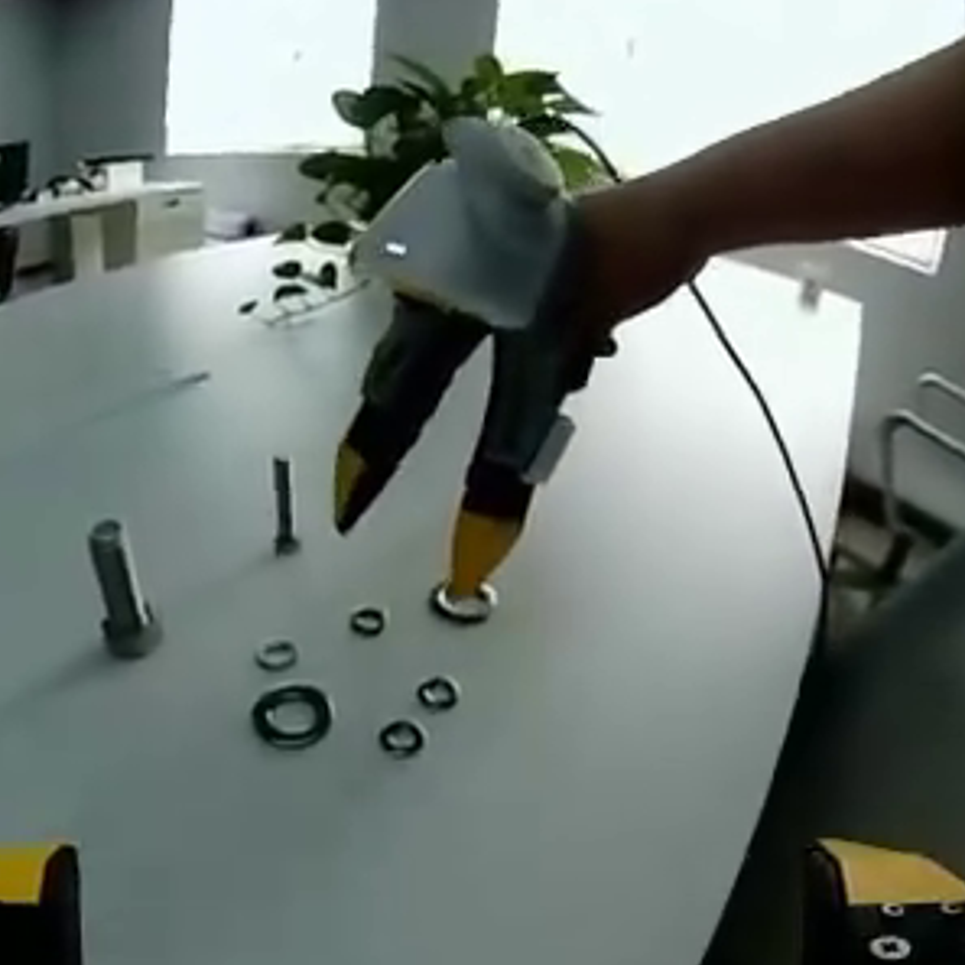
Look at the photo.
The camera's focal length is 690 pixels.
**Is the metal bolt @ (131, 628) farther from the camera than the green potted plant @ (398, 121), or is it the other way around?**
green potted plant

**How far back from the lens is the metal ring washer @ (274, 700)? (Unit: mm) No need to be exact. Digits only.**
306

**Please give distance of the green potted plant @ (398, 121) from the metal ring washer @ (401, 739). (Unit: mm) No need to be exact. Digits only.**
850

